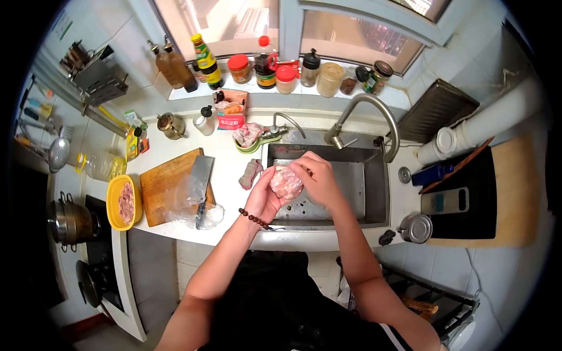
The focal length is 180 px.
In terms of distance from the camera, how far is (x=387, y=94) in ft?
2.220

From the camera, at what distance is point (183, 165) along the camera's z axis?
0.708m

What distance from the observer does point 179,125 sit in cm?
70.8

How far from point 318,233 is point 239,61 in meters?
0.726

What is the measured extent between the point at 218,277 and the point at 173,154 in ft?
2.344

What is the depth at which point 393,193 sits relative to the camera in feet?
2.399

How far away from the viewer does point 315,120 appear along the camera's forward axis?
0.777 meters

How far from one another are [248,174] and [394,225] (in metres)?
0.695

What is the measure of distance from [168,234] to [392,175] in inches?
42.58

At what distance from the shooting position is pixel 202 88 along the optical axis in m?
0.645

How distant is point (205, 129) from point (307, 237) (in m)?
0.619

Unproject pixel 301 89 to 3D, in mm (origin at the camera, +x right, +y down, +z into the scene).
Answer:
(64, -319, 647)

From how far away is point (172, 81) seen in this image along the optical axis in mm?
596

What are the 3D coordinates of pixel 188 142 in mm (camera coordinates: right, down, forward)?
(-467, -140, 769)

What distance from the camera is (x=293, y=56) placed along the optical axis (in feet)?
1.948

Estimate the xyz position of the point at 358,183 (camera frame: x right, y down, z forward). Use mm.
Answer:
(414, 66, 962)

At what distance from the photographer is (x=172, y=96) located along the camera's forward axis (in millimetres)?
629
